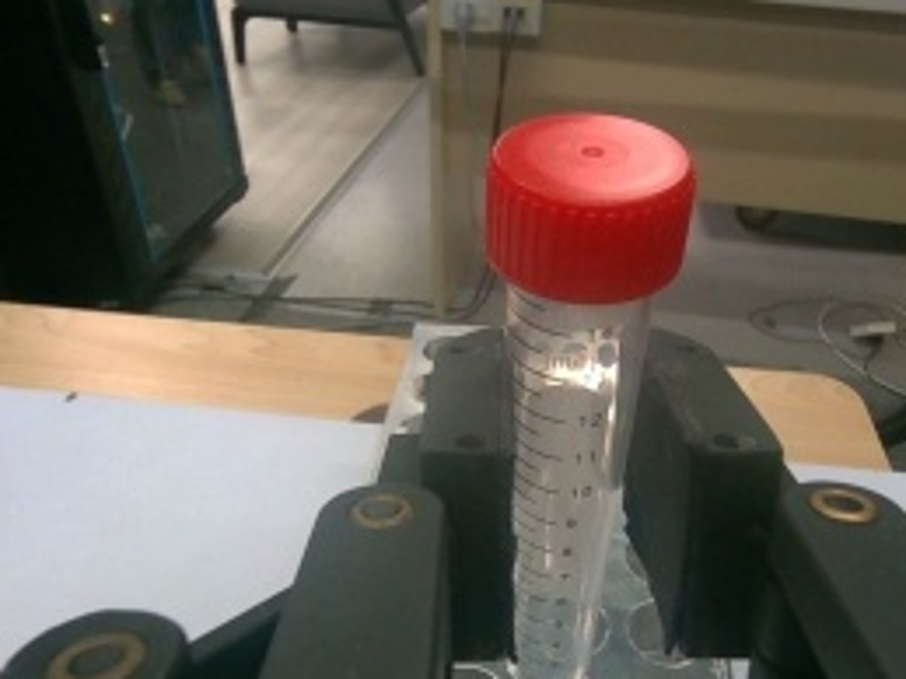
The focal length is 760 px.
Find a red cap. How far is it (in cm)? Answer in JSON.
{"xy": [589, 169], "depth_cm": 6.9}
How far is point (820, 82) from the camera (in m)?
1.281
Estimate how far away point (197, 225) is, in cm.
174.4
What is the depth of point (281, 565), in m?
0.292
